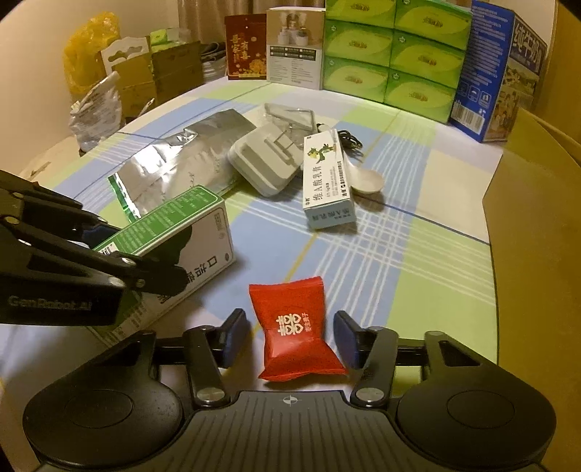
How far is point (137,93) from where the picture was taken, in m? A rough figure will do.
0.91 m, roughly.
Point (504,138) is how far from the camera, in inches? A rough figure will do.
I'd say 16 in.
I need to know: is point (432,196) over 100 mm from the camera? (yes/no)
yes
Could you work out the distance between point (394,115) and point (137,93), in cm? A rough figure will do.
I get 108 cm.
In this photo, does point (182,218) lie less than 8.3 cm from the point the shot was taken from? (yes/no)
no
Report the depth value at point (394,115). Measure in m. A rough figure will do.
0.42 m, roughly.
